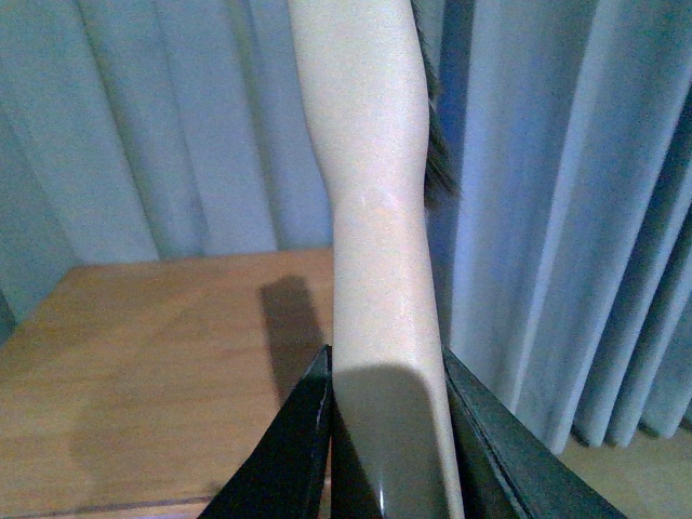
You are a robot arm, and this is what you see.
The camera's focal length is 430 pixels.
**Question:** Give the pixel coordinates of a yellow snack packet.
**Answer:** I can't answer that: there isn't a yellow snack packet in the photo.

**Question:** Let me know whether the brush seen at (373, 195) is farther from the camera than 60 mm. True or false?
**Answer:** True.

